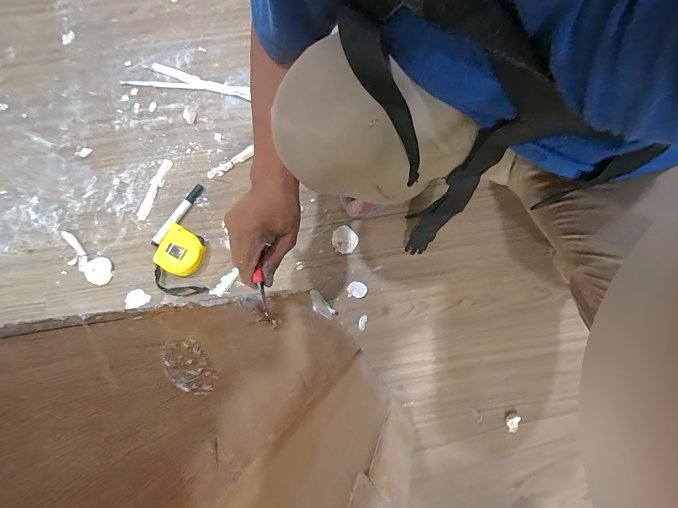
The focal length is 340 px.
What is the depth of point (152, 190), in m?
0.656
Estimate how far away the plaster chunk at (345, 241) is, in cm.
62.3
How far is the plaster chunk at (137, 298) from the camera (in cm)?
60.5
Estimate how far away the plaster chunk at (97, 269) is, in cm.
61.6
